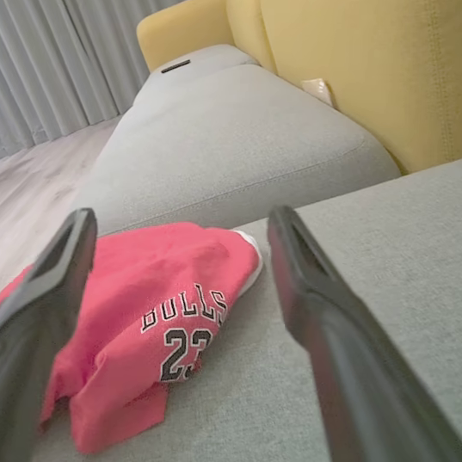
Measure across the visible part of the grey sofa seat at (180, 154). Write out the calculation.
True span: about 49.4 cm
Endpoints: (84, 183), (333, 109)
Apparent span = sqrt((333 - 84)^2 + (183 - 109)^2) = 260 px
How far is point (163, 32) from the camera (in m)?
2.813
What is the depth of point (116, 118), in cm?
382.0
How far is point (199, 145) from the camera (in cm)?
76.8
